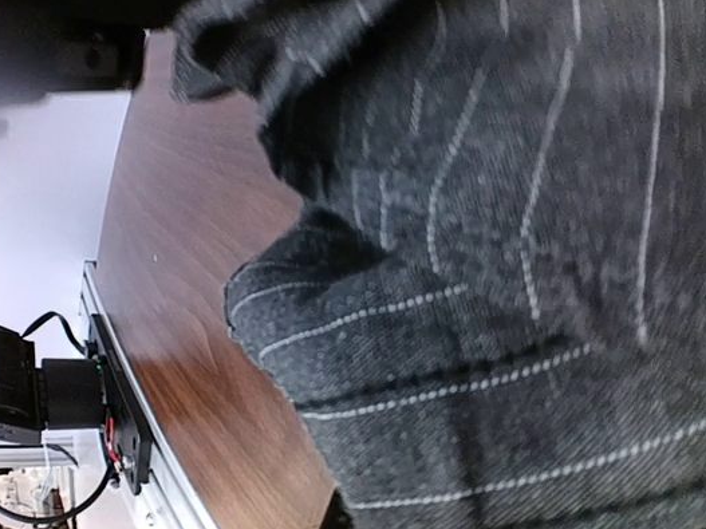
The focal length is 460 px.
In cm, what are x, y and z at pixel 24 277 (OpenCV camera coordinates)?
(-40.1, 2.0, 45.6)

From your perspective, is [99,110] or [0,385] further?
[99,110]

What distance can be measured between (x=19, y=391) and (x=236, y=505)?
0.207m

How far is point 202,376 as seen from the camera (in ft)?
0.738

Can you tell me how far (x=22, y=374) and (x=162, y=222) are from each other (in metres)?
0.172

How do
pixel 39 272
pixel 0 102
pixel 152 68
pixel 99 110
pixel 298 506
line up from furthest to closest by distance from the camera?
pixel 39 272 > pixel 99 110 > pixel 152 68 > pixel 298 506 > pixel 0 102

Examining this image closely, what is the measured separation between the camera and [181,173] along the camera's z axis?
0.267 m

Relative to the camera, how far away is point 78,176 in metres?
0.442

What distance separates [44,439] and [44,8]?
65.6cm

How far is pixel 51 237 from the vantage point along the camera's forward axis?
456 millimetres

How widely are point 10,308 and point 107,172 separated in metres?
0.223

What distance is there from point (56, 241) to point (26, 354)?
20.5 centimetres

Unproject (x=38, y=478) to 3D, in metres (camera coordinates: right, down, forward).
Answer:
(-0.604, 0.418, 0.663)

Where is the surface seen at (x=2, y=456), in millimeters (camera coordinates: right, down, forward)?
(-489, 272, 464)

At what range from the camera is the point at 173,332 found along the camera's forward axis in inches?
10.23

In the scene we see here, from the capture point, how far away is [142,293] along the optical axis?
30.9cm

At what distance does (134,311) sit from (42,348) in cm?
29.7

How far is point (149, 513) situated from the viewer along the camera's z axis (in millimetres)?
286

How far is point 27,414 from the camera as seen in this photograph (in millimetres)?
269

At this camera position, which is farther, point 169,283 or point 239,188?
point 169,283

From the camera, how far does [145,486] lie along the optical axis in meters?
0.295

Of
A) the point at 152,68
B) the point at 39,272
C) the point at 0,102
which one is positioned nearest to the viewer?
the point at 0,102

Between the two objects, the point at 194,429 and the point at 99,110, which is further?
the point at 99,110
